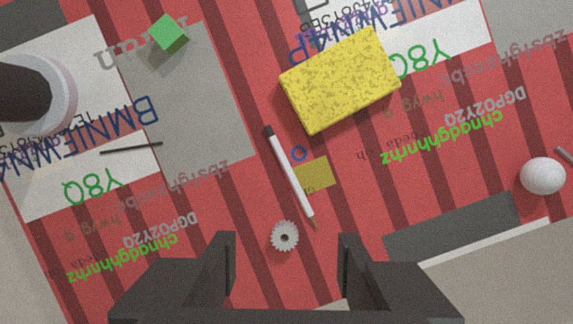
How much must you move, and which ways, to put your fingers on the driver bit at (131, 148)? (in mm) Shift 175 mm left, 28 mm up and 240 mm forward.
How much should the hand move in the plane perpendicular to the gripper's axis to point right at the driver bit at (564, 154)? (in mm) Correction is 302 mm right and 22 mm up.
In end-effector terms, how much left/right and up/down until the tool tip points at the cube at (168, 34)? (in mm) You'd go 121 mm left and 146 mm up.
lateral offset of the ball from the gripper fingers? (in mm) 259 mm right, roughly.
How far to go forward till I'm level with the driver bit at (564, 154)? (in mm) Looks like 234 mm.
